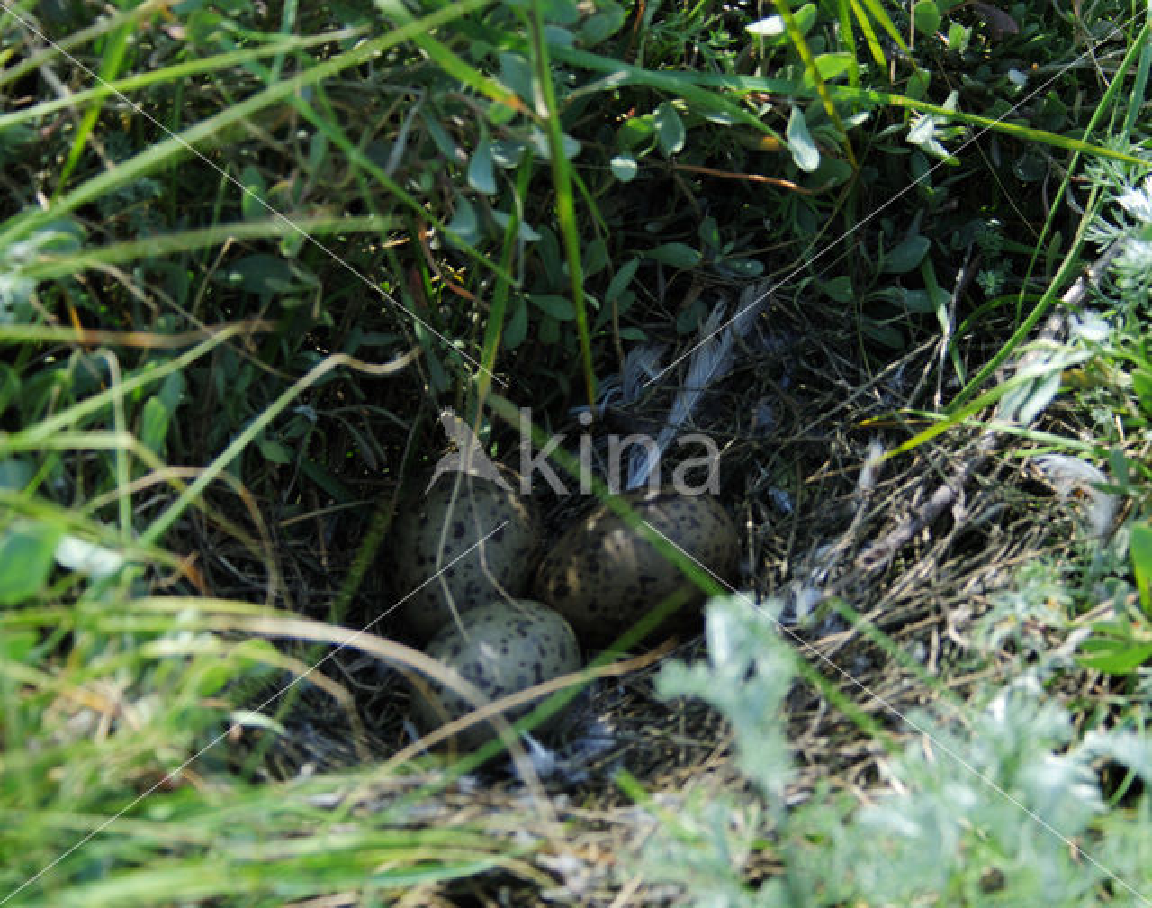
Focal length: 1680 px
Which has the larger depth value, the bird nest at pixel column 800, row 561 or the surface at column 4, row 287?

The bird nest at pixel column 800, row 561 is deeper.

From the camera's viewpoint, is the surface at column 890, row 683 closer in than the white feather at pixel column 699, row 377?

yes

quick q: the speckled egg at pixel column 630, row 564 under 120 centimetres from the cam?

yes

